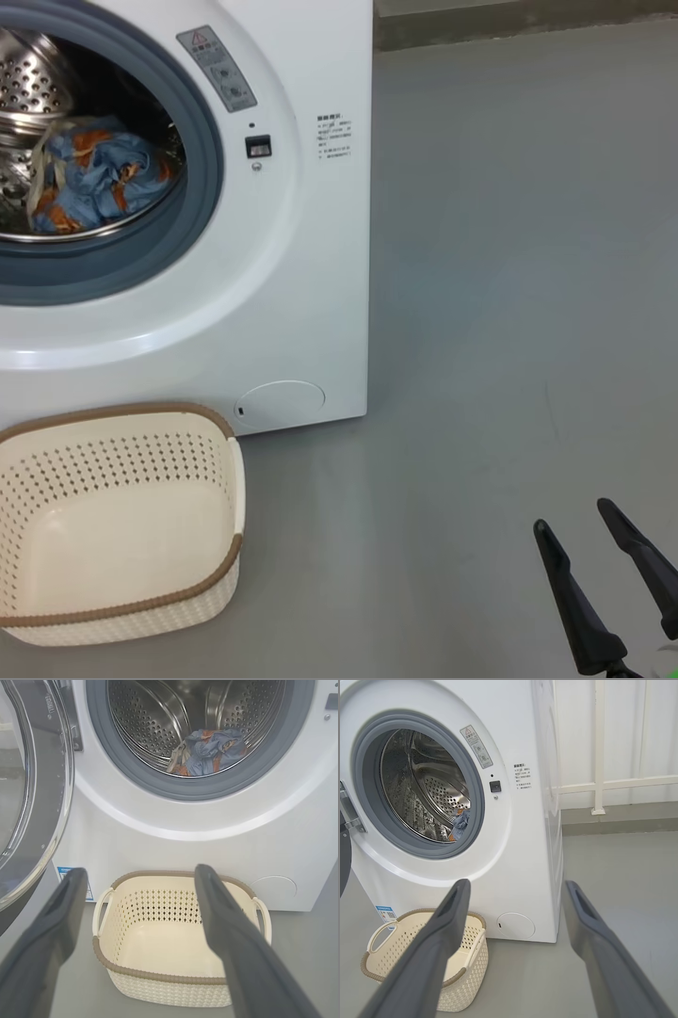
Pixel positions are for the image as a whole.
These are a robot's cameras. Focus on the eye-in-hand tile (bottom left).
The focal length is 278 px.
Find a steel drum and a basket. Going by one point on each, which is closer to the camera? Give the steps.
Steel drum: at (149, 699), depth ≈ 68.4 cm
Basket: at (155, 903), depth ≈ 59.2 cm
Compare the depths: 59.2 < 68.4
Closer: basket
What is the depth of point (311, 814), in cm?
46.4
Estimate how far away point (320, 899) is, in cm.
65.4
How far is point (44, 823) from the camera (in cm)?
32.7
